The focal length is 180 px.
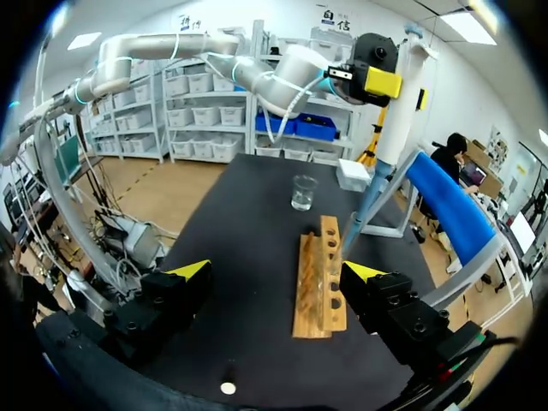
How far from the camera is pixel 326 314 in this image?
212mm

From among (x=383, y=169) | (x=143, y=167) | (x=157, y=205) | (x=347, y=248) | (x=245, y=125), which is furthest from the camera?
(x=143, y=167)

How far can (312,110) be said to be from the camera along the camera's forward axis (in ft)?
7.070

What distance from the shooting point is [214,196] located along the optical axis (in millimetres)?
540

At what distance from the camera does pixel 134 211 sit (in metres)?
1.436

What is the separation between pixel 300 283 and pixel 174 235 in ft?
4.377

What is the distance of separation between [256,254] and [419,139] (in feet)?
9.543

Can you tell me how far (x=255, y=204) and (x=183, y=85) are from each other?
6.434 ft

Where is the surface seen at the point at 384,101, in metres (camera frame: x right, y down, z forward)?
(0.150, -0.138, 0.193)

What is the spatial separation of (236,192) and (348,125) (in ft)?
7.031

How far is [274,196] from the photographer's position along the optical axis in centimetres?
56.7

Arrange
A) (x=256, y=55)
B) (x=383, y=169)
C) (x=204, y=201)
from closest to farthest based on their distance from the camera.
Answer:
(x=383, y=169), (x=204, y=201), (x=256, y=55)

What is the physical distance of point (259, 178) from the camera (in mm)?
643

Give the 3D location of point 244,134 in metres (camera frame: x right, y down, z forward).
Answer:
(-0.430, -0.839, 2.206)

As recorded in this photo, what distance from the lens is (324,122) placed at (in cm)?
200.0

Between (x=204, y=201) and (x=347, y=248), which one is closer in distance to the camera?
(x=347, y=248)

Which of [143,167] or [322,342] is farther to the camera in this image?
[143,167]

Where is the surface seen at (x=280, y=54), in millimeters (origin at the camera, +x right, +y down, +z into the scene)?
(27, -1521, 1441)

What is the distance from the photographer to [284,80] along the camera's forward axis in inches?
12.44

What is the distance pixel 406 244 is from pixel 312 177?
41.8 centimetres

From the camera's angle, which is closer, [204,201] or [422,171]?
[422,171]

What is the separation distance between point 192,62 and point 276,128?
4.272 ft

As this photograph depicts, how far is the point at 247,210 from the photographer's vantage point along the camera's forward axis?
50.5cm
